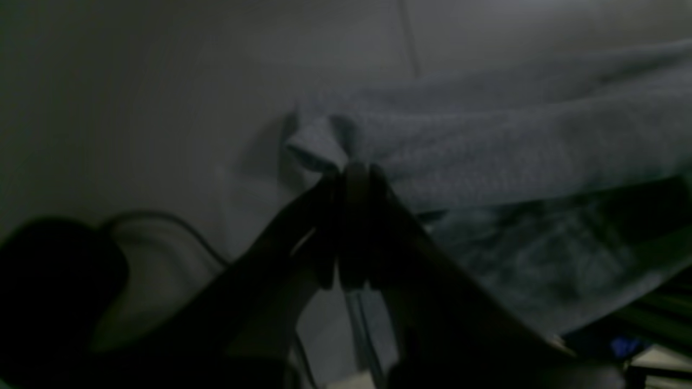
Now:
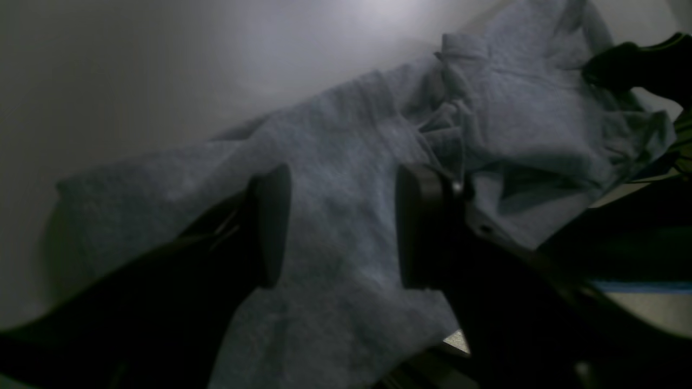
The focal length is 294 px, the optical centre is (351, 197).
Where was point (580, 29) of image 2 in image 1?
out of view
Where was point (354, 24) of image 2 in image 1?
out of view
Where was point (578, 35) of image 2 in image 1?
out of view
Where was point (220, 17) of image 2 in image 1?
out of view
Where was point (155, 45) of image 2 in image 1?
out of view
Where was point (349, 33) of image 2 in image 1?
out of view
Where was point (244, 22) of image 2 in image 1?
out of view
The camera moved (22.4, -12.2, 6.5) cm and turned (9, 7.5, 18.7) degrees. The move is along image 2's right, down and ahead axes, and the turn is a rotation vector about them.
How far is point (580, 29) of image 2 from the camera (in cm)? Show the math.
In image 1: out of view, so can't triangulate
Depth ≈ 29.1 cm
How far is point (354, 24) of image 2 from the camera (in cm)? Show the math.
In image 1: out of view, so can't triangulate
Depth ≈ 24.0 cm
